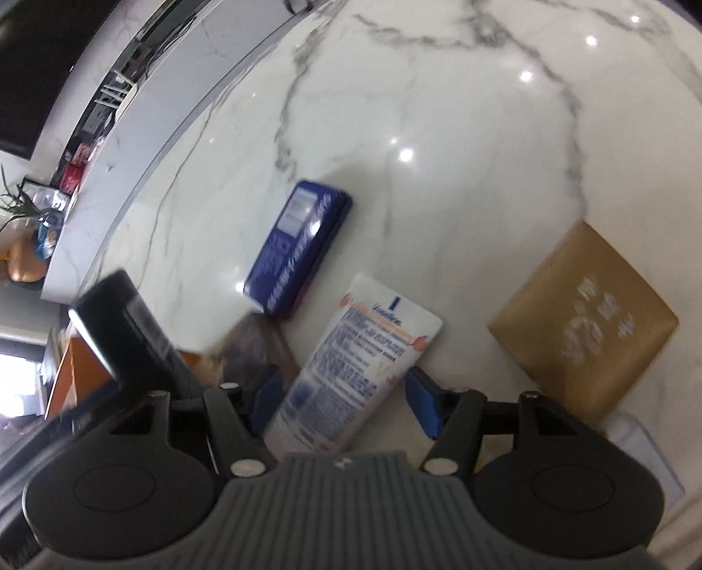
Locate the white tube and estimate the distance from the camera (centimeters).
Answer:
(351, 360), 15.5 centimeters

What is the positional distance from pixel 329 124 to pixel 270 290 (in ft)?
0.439

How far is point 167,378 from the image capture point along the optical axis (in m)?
0.129

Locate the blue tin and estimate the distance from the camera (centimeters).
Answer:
[299,250], 19.8 centimeters

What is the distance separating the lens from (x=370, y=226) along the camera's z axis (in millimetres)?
192

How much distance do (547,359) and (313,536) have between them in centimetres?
9.4

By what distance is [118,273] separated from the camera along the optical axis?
0.119m

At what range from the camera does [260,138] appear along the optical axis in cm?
26.7

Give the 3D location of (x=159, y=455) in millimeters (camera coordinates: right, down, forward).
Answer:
(-38, 33, 54)

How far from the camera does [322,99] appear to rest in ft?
0.779

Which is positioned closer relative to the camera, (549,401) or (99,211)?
(549,401)

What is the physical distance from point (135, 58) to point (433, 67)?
1.702m

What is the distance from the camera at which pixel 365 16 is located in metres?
0.237

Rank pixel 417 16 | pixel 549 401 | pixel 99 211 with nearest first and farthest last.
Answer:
pixel 549 401 → pixel 417 16 → pixel 99 211

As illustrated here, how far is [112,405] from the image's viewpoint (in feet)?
0.355

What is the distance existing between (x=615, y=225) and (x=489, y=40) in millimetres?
162

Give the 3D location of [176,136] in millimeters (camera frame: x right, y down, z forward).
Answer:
(-820, -770, 1299)

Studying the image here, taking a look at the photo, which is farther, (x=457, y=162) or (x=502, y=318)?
(x=457, y=162)

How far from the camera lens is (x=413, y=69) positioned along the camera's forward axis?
0.649 feet
